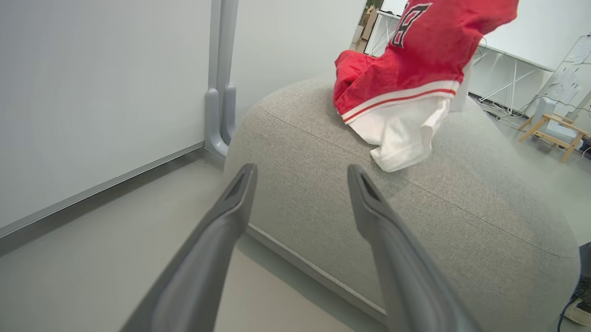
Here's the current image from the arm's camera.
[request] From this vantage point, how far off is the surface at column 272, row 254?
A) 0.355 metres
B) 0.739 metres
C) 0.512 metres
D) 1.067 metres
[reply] C
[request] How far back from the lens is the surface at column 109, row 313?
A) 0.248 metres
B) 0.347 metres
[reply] B
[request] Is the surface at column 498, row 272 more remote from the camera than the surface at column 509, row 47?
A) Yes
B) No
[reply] B
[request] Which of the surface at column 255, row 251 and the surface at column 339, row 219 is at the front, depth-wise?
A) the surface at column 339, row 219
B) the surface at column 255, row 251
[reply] A
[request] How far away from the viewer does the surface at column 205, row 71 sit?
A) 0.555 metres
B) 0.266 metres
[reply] A
